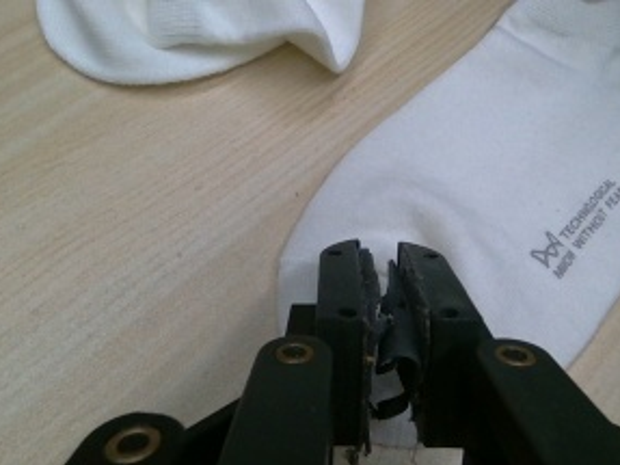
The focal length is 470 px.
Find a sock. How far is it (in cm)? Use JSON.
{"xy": [528, 169], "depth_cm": 14.3}
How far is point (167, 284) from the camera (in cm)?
11.0
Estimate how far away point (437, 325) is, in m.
0.072
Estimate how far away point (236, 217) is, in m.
0.120
